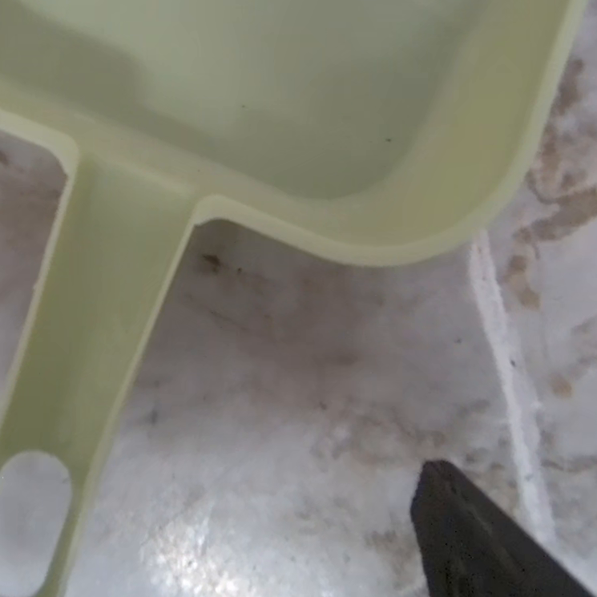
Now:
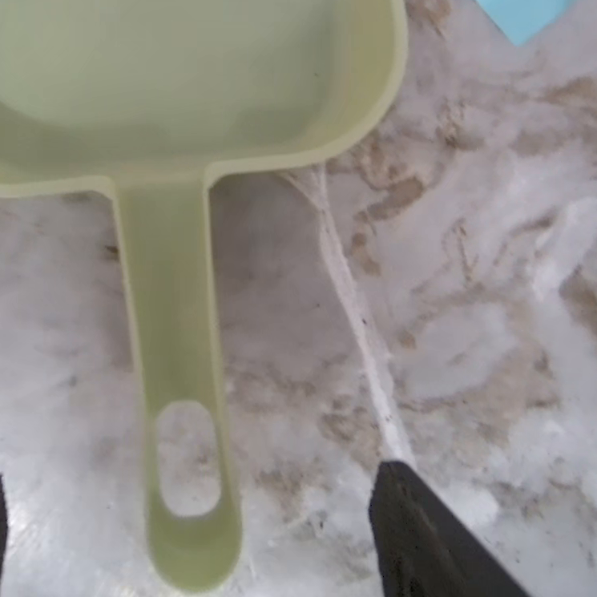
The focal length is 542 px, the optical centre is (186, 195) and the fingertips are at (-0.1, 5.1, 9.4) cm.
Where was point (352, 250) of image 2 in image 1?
[508, 276]
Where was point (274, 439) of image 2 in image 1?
[392, 495]
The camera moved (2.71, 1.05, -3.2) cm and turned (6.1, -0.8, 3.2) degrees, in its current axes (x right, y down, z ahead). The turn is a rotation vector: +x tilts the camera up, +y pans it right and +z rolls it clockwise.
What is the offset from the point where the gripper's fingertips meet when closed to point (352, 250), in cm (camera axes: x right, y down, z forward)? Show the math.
Match in image 1: (508, 276)
Lens distortion: small
Corrected for the turn = (508, 276) rotated by (-6.1, 0.8, -3.2) degrees = (531, 318)
Disparity in x = 531 − 352 = 179 px
Pixels from centre = 531 − 186 = 345 px
Depth = (focal length × move right − pixels from centre × move ahead) / disparity = (542 × 2.71 − 345 × (-3.2)) / 179 = (1468.82 − (-1104)) / 179 = 2572.82 / 179 = 14.4 cm
Right of the camera = (x − centre x) × depth / focal length = (352 − 186) × 14.4 / 542 = 4.4 cm
Down from the camera = (y − centre y) × depth / focal length = (250 − 195) × 14.4 / 542 = 1.5 cm
Offset = (right, down, depth) − fingertips = (4.4, 1.5, 14.4) − (-0.1, 5.1, 9.4) = (4.5, -3.6, 5.0) cm
Between the fingers? no
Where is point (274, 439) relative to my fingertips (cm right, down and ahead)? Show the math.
Match in image 1: (392, 495)
Lens distortion: small
Corrected for the turn = (392, 495) rotated by (-6.1, 0.8, -3.2) degrees = (434, 564)
Disparity in x = 434 − 274 = 160 px
Pixels from centre = 434 − 186 = 248 px
Depth = (focal length × move right − pixels from centre × move ahead) / disparity = (542 × 2.71 − 248 × (-3.2)) / 160 = (1468.82 − (-793.6)) / 160 = 2262.42 / 160 = 14.1 cm
Right of the camera ≈ 2.3 cm
Down from the camera ≈ 5.9 cm
Offset = (right, down, depth) − fingertips = (2.3, 5.9, 14.1) − (-0.1, 5.1, 9.4) = (2.4, 0.8, 4.7) cm
Between the fingers? no
